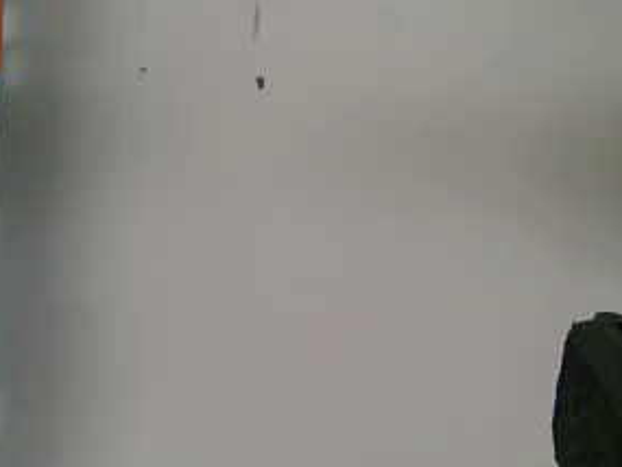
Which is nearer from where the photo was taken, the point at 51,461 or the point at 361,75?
the point at 51,461

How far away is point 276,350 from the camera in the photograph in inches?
15.08

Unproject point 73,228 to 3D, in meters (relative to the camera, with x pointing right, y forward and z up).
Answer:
(-0.110, 0.394, 0.002)

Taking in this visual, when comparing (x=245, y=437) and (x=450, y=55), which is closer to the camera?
(x=245, y=437)

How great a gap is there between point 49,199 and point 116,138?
4.3 cm

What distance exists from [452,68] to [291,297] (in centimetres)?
14.6

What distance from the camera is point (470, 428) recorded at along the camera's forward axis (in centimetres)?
37.9

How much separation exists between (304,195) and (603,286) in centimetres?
14.9

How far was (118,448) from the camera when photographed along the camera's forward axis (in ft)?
1.194

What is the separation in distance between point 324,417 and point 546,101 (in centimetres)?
19.6

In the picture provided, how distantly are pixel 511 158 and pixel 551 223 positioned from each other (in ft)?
0.124

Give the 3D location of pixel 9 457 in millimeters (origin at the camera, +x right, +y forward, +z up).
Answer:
(-129, 359, -96)

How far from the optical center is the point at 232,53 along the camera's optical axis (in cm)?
42.9

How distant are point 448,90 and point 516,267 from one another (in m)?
0.096

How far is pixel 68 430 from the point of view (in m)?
0.364

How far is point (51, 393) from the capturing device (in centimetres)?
36.9

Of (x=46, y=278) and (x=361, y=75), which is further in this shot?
(x=361, y=75)

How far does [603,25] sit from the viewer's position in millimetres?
452

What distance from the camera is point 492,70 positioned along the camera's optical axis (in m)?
0.438

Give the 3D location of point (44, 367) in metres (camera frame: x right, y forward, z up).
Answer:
(-0.117, 0.372, -0.059)

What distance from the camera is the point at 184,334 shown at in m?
0.382
